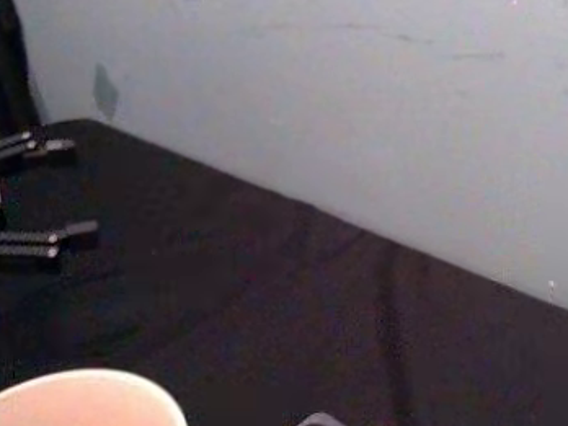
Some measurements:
### the depth at the spot at pixel (x=178, y=234), in inches?
24.0

### How far is the spot at pixel (x=421, y=333) away from the spot at pixel (x=244, y=368), in inches?
5.0

### Can you tell how far the spot at pixel (x=22, y=211) is from the camera, in inches?
27.1

### 34 inches — is the spot at pixel (x=244, y=368) closer than that to the camera?
Yes.

